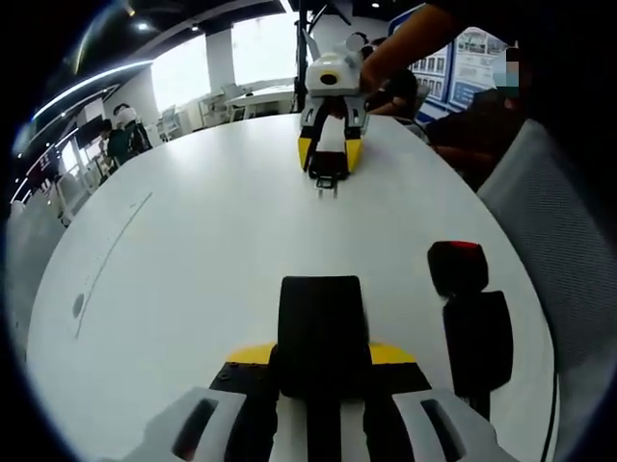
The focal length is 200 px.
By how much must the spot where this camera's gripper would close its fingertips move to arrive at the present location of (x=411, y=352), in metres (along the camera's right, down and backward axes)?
(0.060, 0.015, -0.001)

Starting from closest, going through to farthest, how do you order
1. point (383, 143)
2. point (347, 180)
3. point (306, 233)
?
1. point (306, 233)
2. point (347, 180)
3. point (383, 143)

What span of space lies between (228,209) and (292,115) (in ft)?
1.651

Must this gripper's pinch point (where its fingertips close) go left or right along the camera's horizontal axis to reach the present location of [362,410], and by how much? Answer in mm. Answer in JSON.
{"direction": "right", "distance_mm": 24}

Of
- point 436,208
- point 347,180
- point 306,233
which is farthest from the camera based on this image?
point 347,180

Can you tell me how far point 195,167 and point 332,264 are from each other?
0.345 meters

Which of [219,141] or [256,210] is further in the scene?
[219,141]

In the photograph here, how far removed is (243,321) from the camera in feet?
0.448

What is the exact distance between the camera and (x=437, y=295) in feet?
0.471

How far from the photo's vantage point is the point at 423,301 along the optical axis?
14.1 centimetres

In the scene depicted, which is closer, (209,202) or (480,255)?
(480,255)

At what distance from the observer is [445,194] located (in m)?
0.238

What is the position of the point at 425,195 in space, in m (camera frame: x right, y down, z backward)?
(0.140, -0.066, -0.234)

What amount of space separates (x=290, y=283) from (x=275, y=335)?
4.6 centimetres

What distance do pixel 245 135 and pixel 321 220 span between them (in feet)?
1.279

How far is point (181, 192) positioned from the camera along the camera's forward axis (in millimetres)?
269

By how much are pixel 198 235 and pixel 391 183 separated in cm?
24.9

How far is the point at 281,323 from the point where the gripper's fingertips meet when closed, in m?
0.033

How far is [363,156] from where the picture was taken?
1.020 ft

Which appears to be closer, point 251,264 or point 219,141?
point 251,264

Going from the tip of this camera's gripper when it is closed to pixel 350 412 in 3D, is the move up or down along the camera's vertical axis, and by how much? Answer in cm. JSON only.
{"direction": "down", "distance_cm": 4.3}

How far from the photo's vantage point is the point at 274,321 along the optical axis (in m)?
0.137

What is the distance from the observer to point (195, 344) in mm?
122

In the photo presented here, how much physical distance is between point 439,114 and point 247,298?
2.569 meters

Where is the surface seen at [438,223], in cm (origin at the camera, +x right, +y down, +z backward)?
(13.4, -2.5, -19.9)

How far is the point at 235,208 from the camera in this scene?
0.226 metres

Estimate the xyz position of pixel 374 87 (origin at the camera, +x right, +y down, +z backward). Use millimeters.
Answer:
(90, -255, -244)
